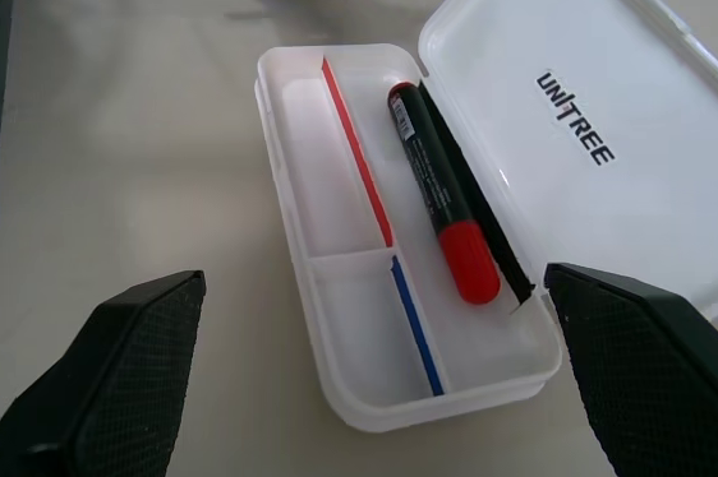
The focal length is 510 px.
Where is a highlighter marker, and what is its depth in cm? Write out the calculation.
Position in the image: (461, 239)
Opposite edges: (424, 201), (458, 187)
Span in pixels = √((458 − 424)² + (201 − 187)²) = 37 px
Physical span ≈ 1.6 cm
Depth = focal length × physical span / span in pixels = 510 × 1.6 / 37 = 22.1 cm
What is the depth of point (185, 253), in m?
0.21
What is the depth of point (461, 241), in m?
0.21
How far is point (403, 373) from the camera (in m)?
0.18
